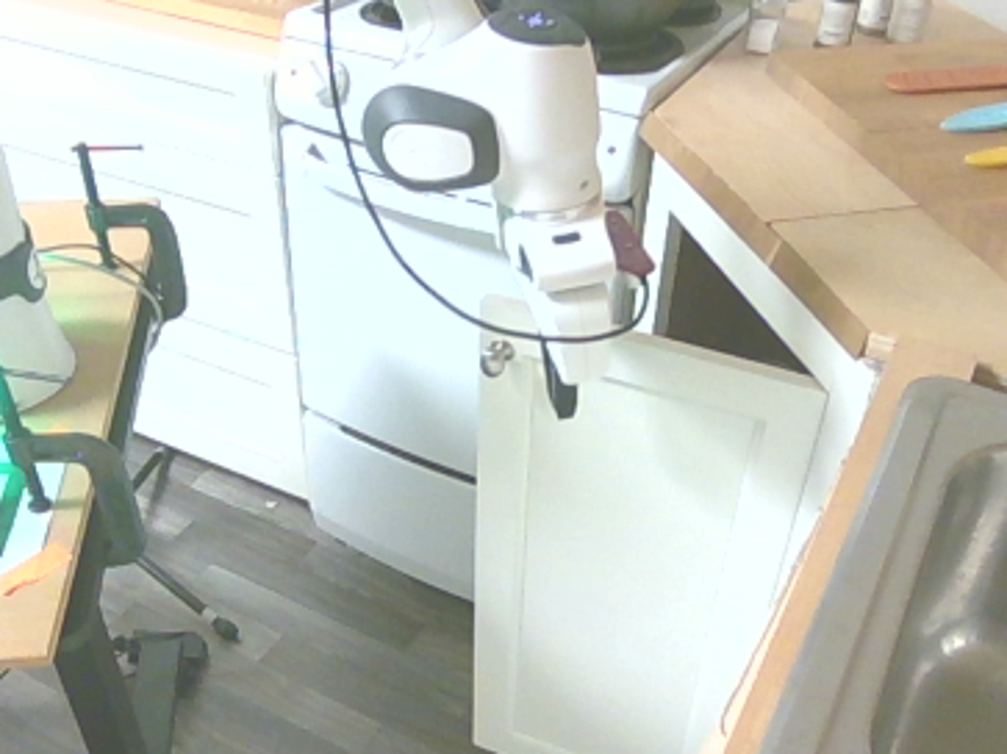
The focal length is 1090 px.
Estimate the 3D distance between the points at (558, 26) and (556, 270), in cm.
17.0
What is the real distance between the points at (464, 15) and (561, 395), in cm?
32.4
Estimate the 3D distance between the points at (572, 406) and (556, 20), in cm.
33.7
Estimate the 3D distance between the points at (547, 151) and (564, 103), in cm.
3.6
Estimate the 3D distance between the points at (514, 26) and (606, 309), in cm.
21.1
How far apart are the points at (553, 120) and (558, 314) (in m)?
0.140
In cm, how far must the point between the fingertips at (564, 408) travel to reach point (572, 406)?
1.5
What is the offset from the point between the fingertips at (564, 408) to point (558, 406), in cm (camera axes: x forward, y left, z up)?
-1.7, 0.6, 0.2
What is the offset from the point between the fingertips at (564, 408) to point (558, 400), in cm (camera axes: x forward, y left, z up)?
-2.2, 0.6, 0.7
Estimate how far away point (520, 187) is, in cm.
81.1
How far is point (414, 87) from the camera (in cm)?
77.6
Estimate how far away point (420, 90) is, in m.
0.775
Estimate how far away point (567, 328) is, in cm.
81.3
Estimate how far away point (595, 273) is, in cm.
80.0
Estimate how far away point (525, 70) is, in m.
0.754
